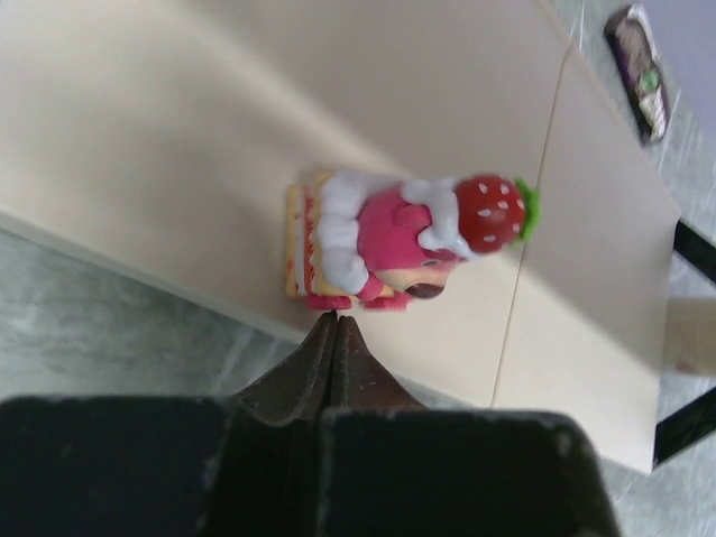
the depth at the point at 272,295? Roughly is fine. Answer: approx. 15 centimeters
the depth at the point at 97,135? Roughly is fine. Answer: approx. 12 centimeters
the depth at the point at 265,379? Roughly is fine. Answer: approx. 9 centimeters
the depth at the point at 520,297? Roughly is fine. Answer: approx. 24 centimeters
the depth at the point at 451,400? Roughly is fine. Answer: approx. 21 centimeters
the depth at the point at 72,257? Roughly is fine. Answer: approx. 13 centimeters
